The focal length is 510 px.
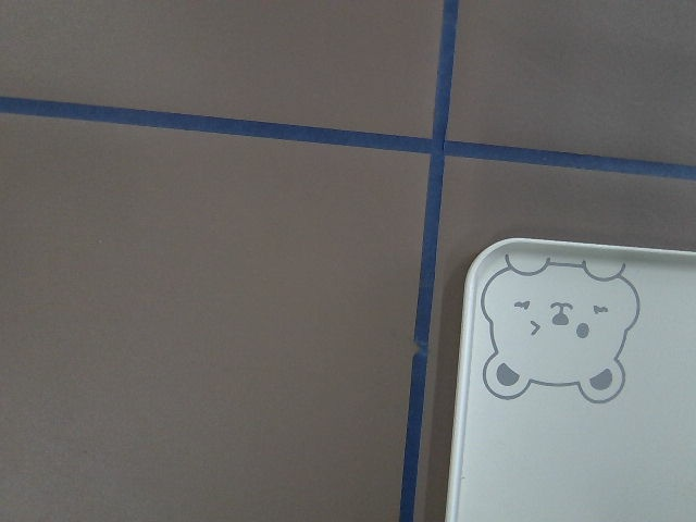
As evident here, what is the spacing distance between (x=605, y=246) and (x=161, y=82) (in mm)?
311

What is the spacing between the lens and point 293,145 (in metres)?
0.33

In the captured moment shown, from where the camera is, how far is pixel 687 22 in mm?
348

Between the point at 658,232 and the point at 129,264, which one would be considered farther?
the point at 658,232

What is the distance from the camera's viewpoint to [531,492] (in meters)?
0.35

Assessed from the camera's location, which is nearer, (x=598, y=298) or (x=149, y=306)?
(x=149, y=306)

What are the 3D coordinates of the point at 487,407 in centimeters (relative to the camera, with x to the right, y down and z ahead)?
(9.5, 9.8, 34.5)

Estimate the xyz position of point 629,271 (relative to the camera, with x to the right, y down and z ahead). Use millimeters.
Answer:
(194, 5, 350)

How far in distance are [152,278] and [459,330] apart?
0.20 metres

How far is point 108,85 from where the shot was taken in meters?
0.32

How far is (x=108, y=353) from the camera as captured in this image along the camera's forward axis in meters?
0.33

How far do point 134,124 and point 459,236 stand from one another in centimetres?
22.3

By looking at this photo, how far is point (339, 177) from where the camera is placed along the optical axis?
0.33 meters

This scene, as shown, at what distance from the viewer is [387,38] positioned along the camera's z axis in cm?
33.2

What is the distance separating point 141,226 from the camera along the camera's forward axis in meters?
0.32

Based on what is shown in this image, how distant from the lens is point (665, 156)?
35.1 centimetres

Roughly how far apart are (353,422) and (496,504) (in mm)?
114

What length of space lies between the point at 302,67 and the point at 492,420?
0.877 feet

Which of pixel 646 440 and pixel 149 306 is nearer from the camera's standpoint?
pixel 149 306

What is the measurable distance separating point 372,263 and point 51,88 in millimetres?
232

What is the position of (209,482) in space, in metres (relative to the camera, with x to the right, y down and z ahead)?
(-0.092, 0.144, 0.334)
